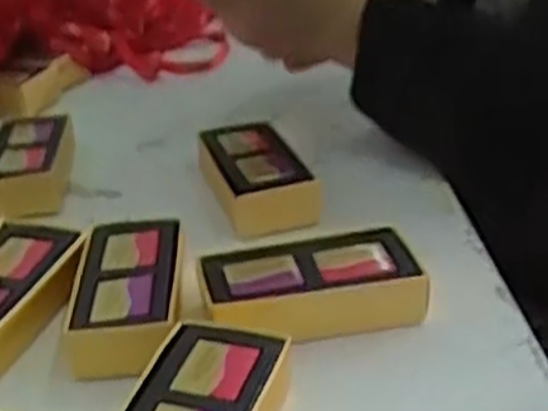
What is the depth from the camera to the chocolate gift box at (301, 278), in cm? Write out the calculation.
Edge pixels: (204, 305), (425, 272)
Real size across the view ~ 12.2 cm
Size in the image = sqrt((425 - 204)**2 + (305 - 272)**2) = 223 px
Focal length ~ 910 px
Depth = focal length * real size / size in the image = 910 * 12.2 / 223 = 49.8 cm
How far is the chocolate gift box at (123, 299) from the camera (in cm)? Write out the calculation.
Edge pixels: (123, 221), (123, 377)
Real size across the view ~ 8.8 cm
Size in the image = 377 - 221 = 156 px
Depth = focal length * real size / size in the image = 910 * 8.8 / 156 = 51.3 cm
